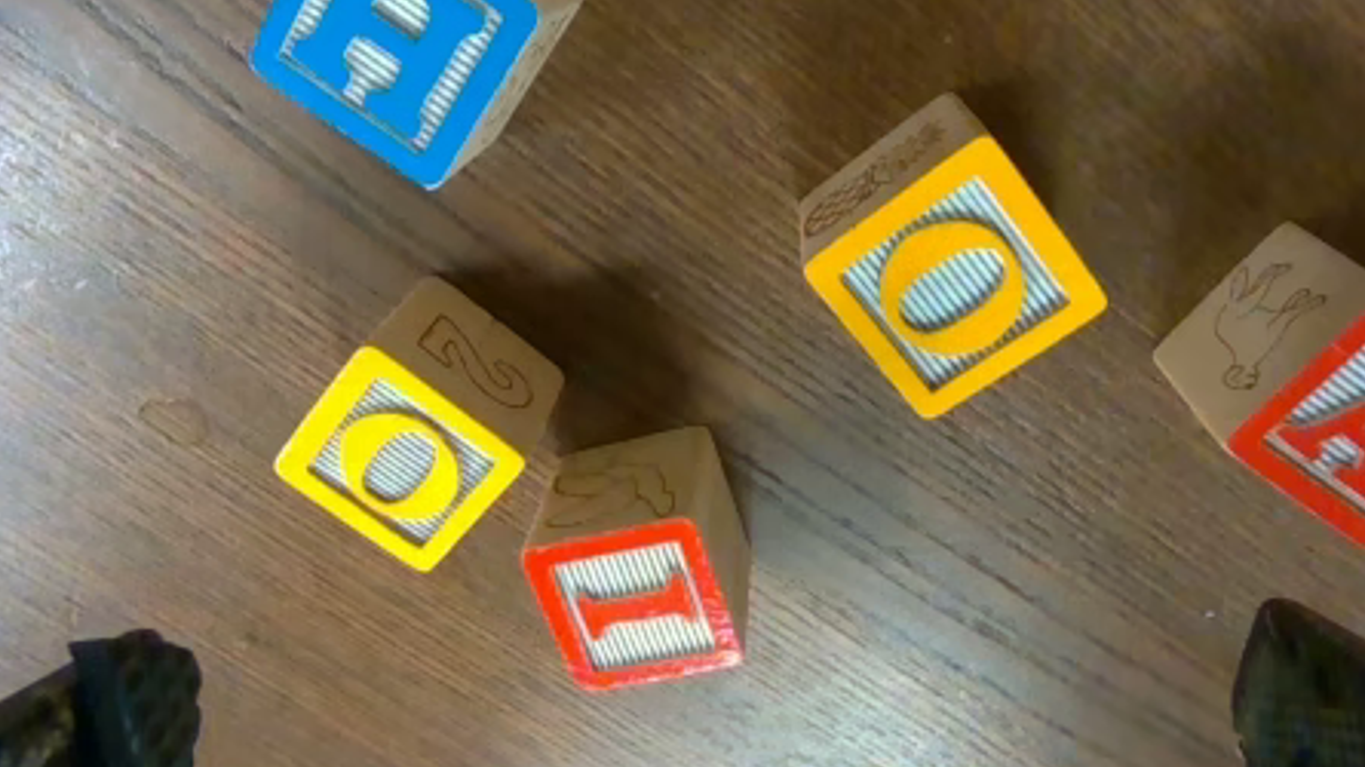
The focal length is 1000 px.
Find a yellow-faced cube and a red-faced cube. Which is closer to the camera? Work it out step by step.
Yellow-faced cube: pixel (946, 271), depth ≈ 13.3 cm
Red-faced cube: pixel (639, 553), depth ≈ 15.6 cm
Comparison: 13.3 < 15.6
Closer: yellow-faced cube
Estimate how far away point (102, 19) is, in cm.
16.1
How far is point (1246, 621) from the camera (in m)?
0.18
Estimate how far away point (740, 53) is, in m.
0.15
